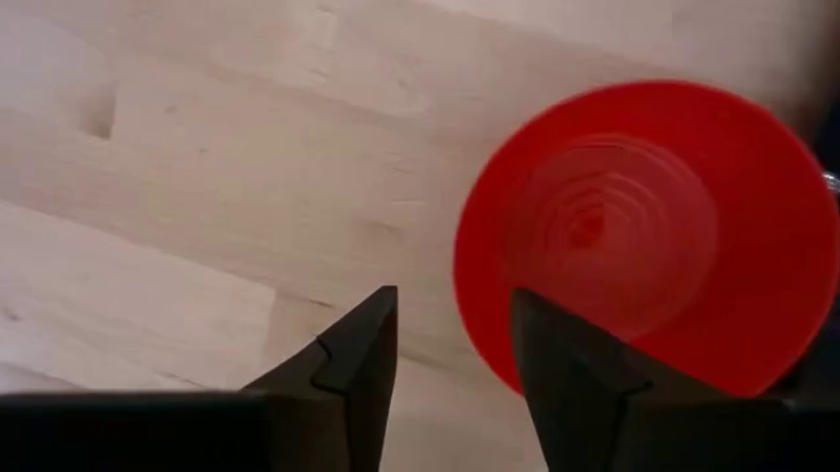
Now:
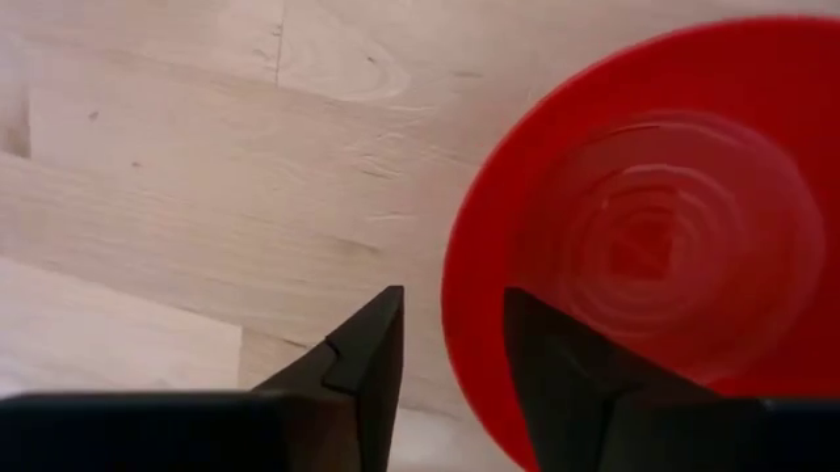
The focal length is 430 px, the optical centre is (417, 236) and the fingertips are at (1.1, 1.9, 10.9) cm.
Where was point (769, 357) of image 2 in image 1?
[678, 316]
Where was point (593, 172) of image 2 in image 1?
[563, 176]
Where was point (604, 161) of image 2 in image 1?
[568, 167]
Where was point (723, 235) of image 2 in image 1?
[649, 226]
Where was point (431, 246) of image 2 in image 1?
[439, 227]
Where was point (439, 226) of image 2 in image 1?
[445, 211]
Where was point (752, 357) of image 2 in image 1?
[667, 316]
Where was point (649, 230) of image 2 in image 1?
[598, 220]
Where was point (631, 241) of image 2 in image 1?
[586, 228]
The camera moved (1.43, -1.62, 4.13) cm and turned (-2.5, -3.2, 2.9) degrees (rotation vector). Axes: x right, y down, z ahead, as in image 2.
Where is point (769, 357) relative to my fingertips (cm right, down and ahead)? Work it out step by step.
Same point in image 1: (678, 316)
Lens distortion: small
With the camera's turn undone = (678, 316) rotated by (2.5, 3.2, -2.9) degrees = (714, 285)
Shift in y = 285 - 357 = -72 px
Pixels from centre = 285 - 236 = 49 px
Depth = (focal length * move down - pixels from centre * move ahead) / shift = (430 * (-1.62) - 49 * 4.13) / (-72) = (-696.6 - 202.37) / (-72) = -898.97 / (-72) = 12.5 cm
Right of the camera: about 10.4 cm
Down from the camera: about 3.6 cm
Offset = (right, down, depth) - fingertips = (10.4, 3.6, 12.5) - (1.1, 1.9, 10.9) = (9.3, 1.7, 1.6) cm
If I closed now, would that point be between the fingertips? no
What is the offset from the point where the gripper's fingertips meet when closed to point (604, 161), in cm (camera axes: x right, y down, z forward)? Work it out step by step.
Same point in image 1: (568, 167)
Lens distortion: small
With the camera's turn undone = (568, 167) rotated by (2.5, 3.2, -2.9) degrees = (593, 137)
Shift in y = 137 - 161 = -24 px
Pixels from centre = 137 - 236 = -99 px
Depth = (focal length * move down - pixels from centre * move ahead) / shift = (430 * (-1.62) - (-99) * 4.13) / (-24) = (-696.6 - (-408.87)) / (-24) = -287.73 / (-24) = 12.0 cm
Right of the camera = (x - centre x) * depth / focal length = (604 - 417) * 12.0 / 430 = 5.2 cm
Down from the camera = (y - centre y) * depth / focal length = (161 - 236) * 12.0 / 430 = -2.1 cm
Offset = (right, down, depth) - fingertips = (5.2, -2.1, 12.0) - (1.1, 1.9, 10.9) = (4.1, -4.0, 1.1) cm
If I closed now, would that point be between the fingertips? no
